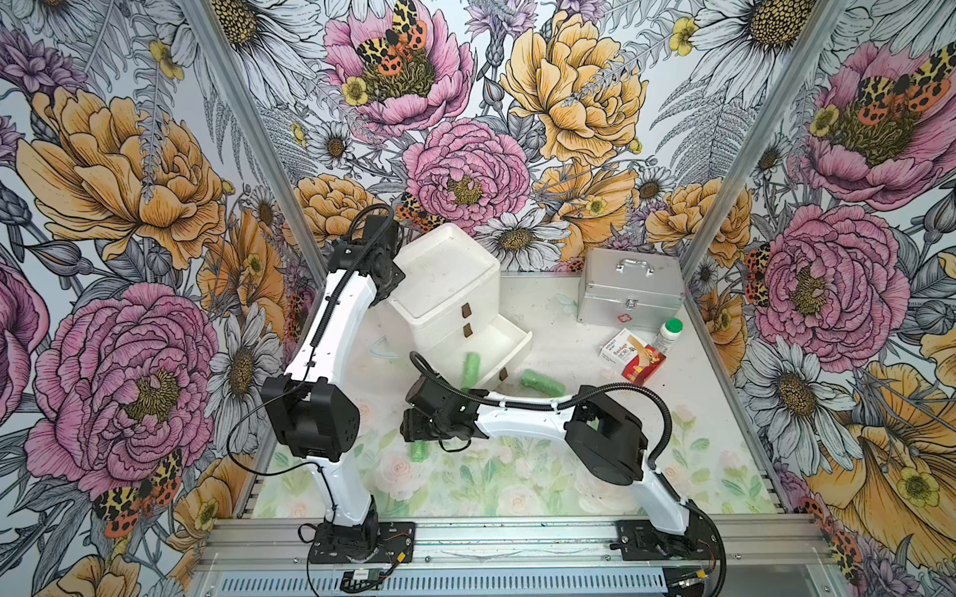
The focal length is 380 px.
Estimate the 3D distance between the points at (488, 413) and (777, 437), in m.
0.732
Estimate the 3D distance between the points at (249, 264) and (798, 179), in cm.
125.5
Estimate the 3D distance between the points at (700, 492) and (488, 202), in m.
0.879
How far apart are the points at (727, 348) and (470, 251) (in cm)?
77.7
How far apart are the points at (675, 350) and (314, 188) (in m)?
1.092
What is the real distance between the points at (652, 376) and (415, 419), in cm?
61.3
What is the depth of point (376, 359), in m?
1.040
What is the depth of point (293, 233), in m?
1.104
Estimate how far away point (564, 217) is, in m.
1.116
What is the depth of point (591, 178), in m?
1.020
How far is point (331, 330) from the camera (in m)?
0.520
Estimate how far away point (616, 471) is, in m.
0.516
